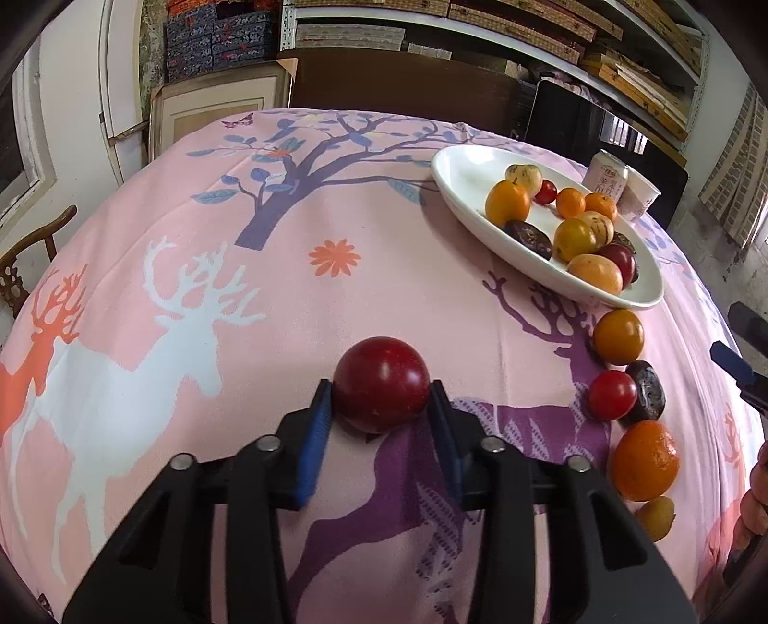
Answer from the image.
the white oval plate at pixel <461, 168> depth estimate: 10.4 in
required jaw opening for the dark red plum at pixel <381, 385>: 1.4 in
